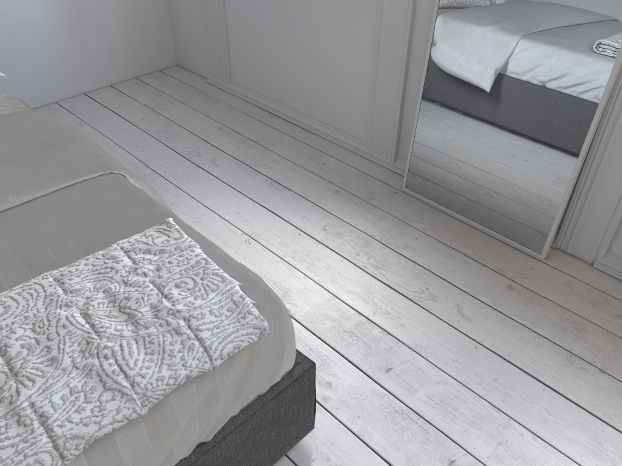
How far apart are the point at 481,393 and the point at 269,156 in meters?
1.53

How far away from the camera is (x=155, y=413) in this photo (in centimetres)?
94

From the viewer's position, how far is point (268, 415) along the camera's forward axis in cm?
122

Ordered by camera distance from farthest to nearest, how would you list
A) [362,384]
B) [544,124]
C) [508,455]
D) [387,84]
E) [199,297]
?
[387,84] > [544,124] > [362,384] > [508,455] > [199,297]

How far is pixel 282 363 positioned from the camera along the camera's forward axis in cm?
117

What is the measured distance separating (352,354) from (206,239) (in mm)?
646

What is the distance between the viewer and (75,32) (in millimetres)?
3020

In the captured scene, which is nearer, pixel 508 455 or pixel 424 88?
pixel 508 455

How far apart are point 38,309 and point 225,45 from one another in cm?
240

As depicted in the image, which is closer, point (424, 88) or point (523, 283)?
point (523, 283)

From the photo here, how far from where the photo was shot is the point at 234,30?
2988 millimetres

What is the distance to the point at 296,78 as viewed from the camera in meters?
2.79

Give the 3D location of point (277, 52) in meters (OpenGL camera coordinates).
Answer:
(-0.17, 0.93, -2.81)

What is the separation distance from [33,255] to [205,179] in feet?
4.28

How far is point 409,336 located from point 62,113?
233cm

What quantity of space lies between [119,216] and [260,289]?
44 cm

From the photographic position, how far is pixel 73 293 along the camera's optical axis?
104cm

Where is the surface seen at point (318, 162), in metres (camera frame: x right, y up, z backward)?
(0.04, 0.33, -2.59)

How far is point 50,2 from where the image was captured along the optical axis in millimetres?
2860

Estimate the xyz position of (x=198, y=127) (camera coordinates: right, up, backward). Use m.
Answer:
(-0.60, 0.55, -2.87)

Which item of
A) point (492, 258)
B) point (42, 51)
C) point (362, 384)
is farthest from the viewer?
point (42, 51)

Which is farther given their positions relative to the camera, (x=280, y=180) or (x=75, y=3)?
(x=75, y=3)

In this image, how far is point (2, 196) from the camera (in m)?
1.35
